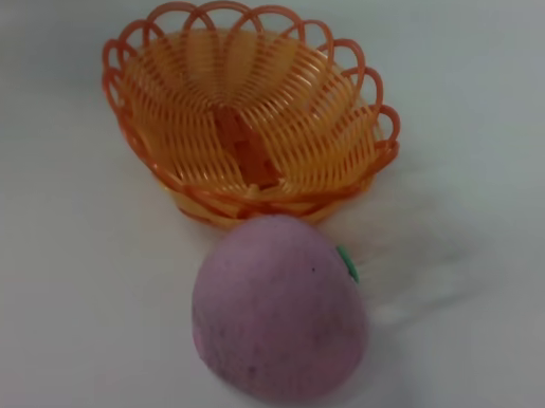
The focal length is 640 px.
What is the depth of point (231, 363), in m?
0.216
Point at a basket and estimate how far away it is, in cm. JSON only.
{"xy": [249, 127], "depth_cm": 33.1}
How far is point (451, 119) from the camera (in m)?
0.357
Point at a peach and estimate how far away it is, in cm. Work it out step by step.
Position in the image: (277, 322)
Opposite edges: (208, 254), (351, 373)
Size in pixels = √((351 - 208)² + (373 - 254)²) = 186 px
Actual size ≈ 6.5 cm
Distance from the camera = focal length × actual size / size in pixels = 640 × 6.5 / 186 = 22.4 cm
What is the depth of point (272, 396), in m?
0.217
